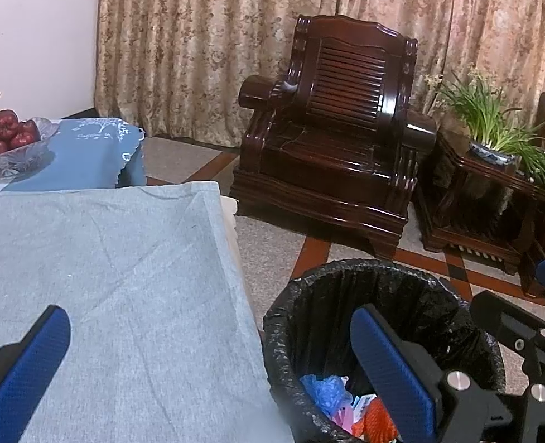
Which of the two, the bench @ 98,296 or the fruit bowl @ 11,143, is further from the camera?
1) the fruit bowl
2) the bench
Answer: 1) the fruit bowl
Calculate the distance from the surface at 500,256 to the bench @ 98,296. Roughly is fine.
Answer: 6 feet
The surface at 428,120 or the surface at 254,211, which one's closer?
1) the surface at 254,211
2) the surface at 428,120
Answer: 2) the surface at 428,120
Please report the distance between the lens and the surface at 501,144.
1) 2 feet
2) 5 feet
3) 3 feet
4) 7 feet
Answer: 2) 5 feet
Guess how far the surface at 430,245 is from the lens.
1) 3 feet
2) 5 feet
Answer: 2) 5 feet
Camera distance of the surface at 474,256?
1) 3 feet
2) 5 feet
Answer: 2) 5 feet
